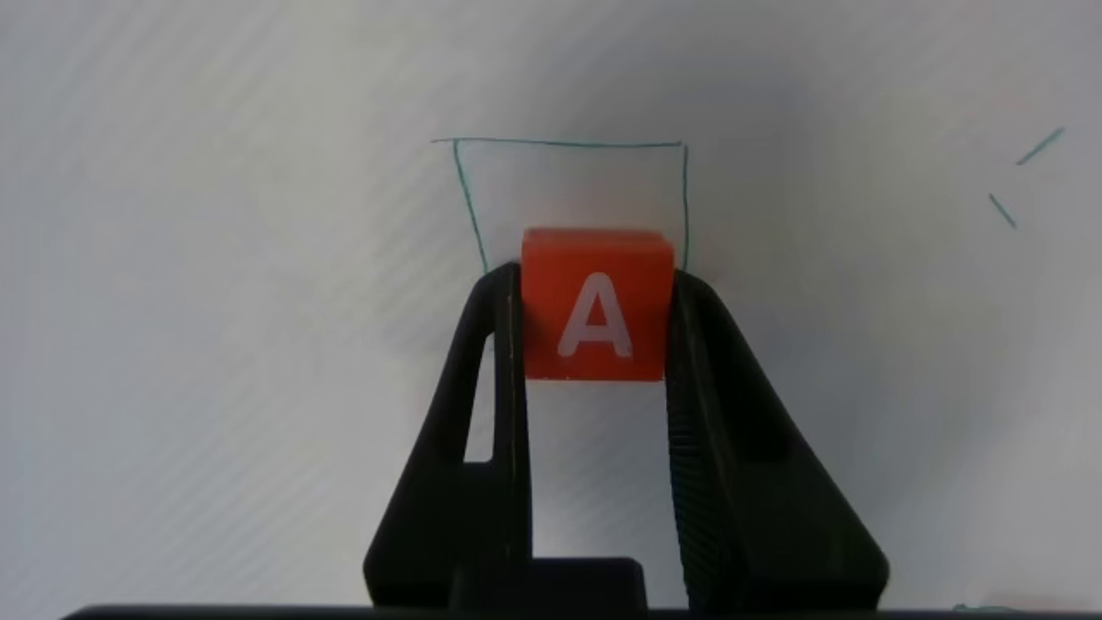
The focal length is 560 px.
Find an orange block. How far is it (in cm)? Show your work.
Position in the image: (594, 272)
Edge pixels: (524, 304), (668, 304)
Apparent size = 668 - 524 = 144 px
True size: about 2.8 cm
Distance from the camera = focal length * true size / apparent size = 560 * 2.8 / 144 = 10.9 cm
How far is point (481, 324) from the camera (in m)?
0.106
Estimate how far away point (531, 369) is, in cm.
11.4
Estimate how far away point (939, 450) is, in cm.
14.1
